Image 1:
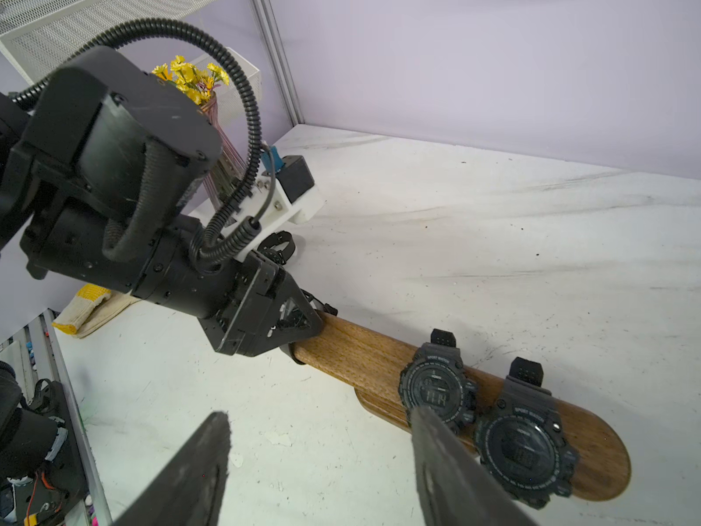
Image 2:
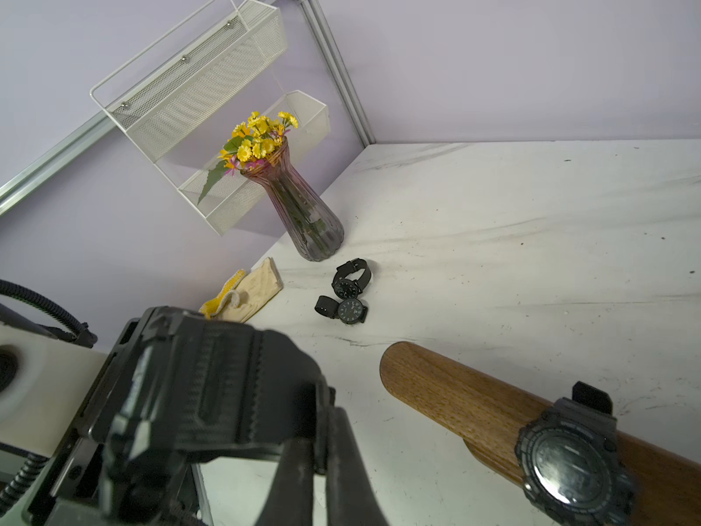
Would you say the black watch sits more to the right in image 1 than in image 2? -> yes
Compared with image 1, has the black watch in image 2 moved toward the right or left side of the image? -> left
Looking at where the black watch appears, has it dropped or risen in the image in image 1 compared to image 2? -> dropped
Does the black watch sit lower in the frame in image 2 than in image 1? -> no
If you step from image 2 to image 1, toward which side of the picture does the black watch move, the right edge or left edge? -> right edge
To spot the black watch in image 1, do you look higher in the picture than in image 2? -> no
